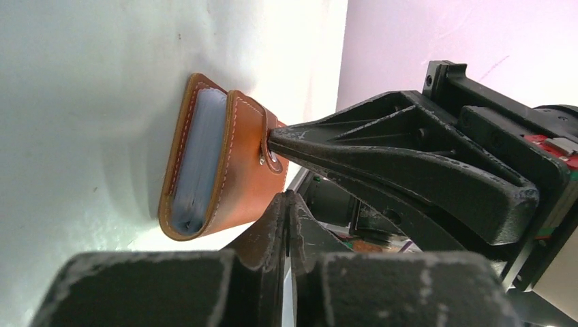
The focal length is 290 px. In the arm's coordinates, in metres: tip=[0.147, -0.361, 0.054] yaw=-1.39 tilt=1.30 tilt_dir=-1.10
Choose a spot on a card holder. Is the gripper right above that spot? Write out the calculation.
Card holder: at (245, 175)
Spot straight below the gripper: (287, 199)
Error right in the picture ≈ 0.002 m
Error up in the picture ≈ 0.010 m
Picture right, in the arm's axes = (cos(yaw), sin(yaw)) = (cos(-1.39), sin(-1.39)) = (0.180, -0.984)
Picture up, in the arm's axes = (-sin(yaw), cos(yaw)) = (0.984, 0.180)
Move = error right × picture right + error up × picture up = 0.002 × (0.180, -0.984) + 0.010 × (0.984, 0.180) = (0.010, 0.000) m
Target = tip + move = (0.147, -0.361) + (0.010, 0.000) = (0.157, -0.361) m
Length of the move = √(0.010² + 0.000²) = 0.010 m
Lined up (within 0.02 m)? 0.010 < 0.02, so yes
